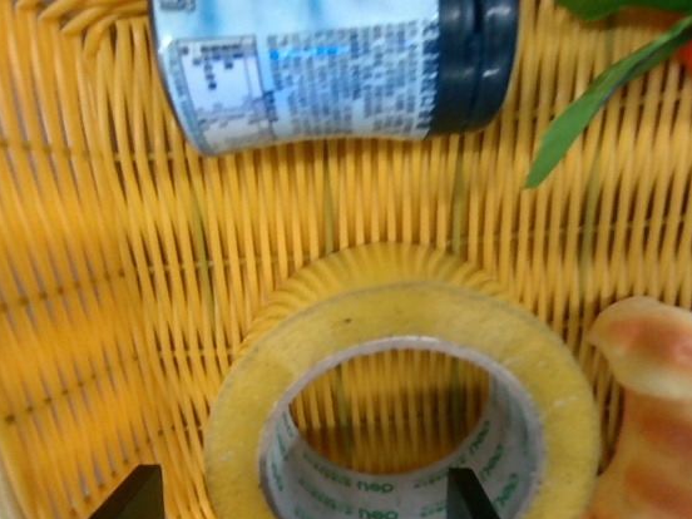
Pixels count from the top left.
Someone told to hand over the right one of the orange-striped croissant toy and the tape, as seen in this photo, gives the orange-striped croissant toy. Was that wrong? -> no
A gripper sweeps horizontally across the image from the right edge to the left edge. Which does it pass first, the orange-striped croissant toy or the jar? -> the orange-striped croissant toy
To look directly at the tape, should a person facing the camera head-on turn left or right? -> right
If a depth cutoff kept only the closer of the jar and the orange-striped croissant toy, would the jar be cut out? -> no
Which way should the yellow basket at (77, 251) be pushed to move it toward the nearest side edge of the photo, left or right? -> left
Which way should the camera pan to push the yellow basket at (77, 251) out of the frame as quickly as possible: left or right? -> right
